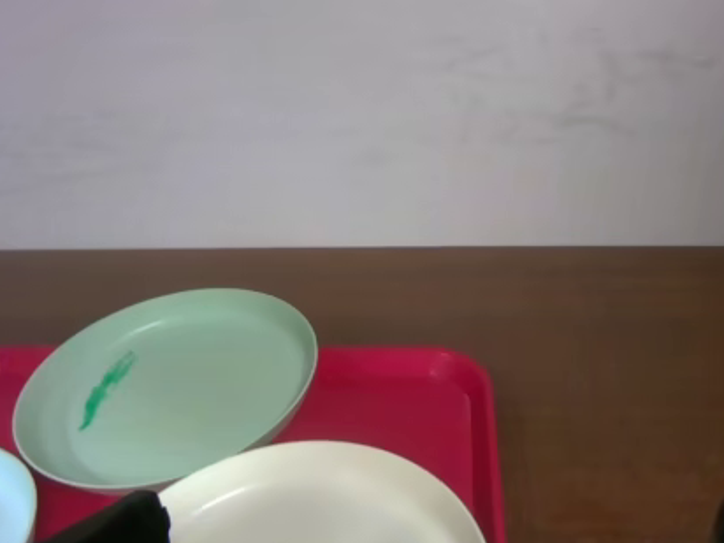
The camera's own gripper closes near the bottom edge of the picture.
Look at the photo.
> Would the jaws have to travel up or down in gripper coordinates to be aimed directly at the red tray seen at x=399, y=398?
It's down.
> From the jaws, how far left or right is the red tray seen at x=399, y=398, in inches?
1.0 inches left.
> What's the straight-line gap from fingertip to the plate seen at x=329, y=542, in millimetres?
214 millimetres in a straight line.
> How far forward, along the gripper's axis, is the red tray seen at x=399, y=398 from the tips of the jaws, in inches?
I'd say 10.2 inches.
